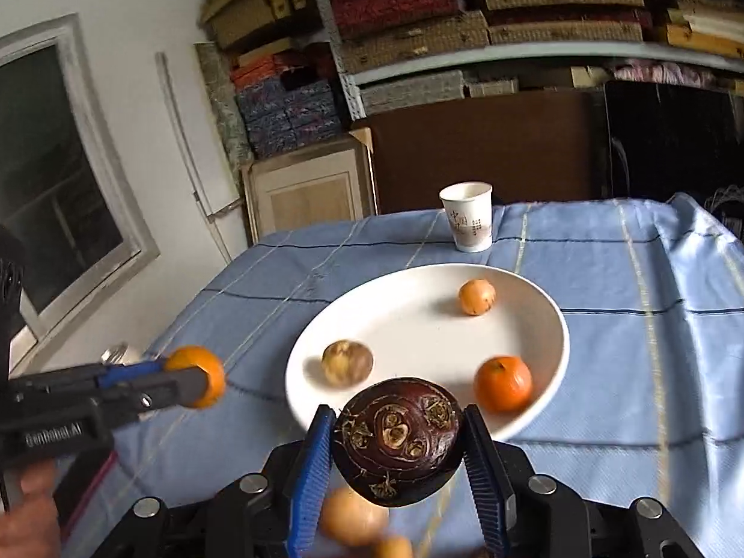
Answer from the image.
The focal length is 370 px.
<question>Seen from the camera, does reaching the paper cup from its right put the hand between the brownish round fruit @ x=348, y=362 and the paper cup?</question>
<answer>no</answer>
<question>With only rightward moves allowed in the camera's view, which of the brownish round fruit @ x=348, y=362 or the paper cup should be moved to close the gap between them?</question>
<answer>the brownish round fruit</answer>
<question>If the photo were read like a map with north at the top, which of the paper cup or the brownish round fruit @ x=348, y=362 would be further south?</question>
<answer>the brownish round fruit</answer>
